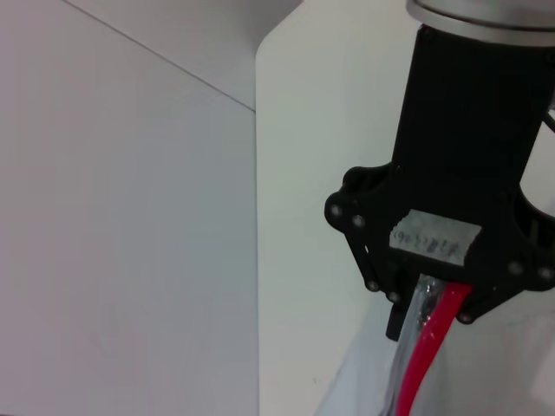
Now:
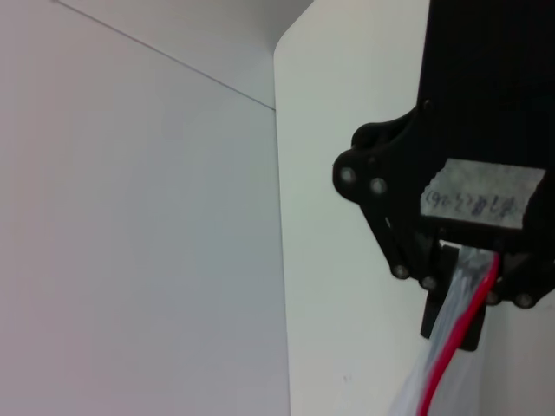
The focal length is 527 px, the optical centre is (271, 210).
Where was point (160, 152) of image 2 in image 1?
[143, 149]
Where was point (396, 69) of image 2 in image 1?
[374, 88]
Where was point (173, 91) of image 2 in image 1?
[157, 88]
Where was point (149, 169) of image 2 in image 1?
[132, 165]
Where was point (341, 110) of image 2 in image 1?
[319, 119]
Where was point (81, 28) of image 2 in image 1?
[71, 22]
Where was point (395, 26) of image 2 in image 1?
[376, 46]
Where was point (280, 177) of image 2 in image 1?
[257, 176]
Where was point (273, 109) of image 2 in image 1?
[253, 110]
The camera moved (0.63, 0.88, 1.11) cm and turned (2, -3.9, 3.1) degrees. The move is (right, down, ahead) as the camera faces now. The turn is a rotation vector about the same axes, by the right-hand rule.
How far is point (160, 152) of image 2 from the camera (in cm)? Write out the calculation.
In image 1: (143, 149)
Lens distortion: small
Corrected for the turn = (143, 149) rotated by (-2, 3.9, -3.1) degrees = (178, 174)
Shift in y = 174 − 152 = 22 px
Pixels from centre = 174 − 210 = -36 px
Depth = (focal length × move down − pixels from centre × move ahead) ÷ shift = (527 × 0.88 − (-36) × 1.11) ÷ 22 = (463.76 − (-39.96)) ÷ 22 = 503.72 ÷ 22 = 22.9 cm
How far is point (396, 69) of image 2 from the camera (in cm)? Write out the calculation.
In image 1: (374, 88)
Lens distortion: small
Corrected for the turn = (374, 88) rotated by (-2, 3.9, -3.1) degrees = (404, 99)
Shift in y = 99 − 69 = 30 px
Pixels from centre = 99 − 210 = -111 px
Depth = (focal length × move down − pixels from centre × move ahead) ÷ shift = (527 × 0.88 − (-111) × 1.11) ÷ 30 = (463.76 − (-123.21)) ÷ 30 = 586.97 ÷ 30 = 19.6 cm
